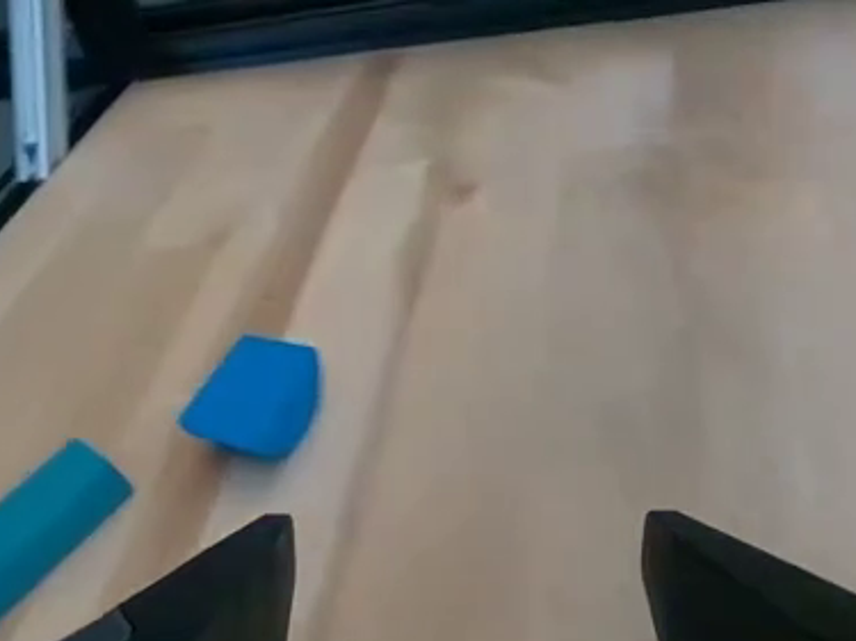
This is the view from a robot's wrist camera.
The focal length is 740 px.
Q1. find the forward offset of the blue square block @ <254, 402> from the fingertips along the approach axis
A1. 0.113 metres

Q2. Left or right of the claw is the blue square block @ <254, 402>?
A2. left

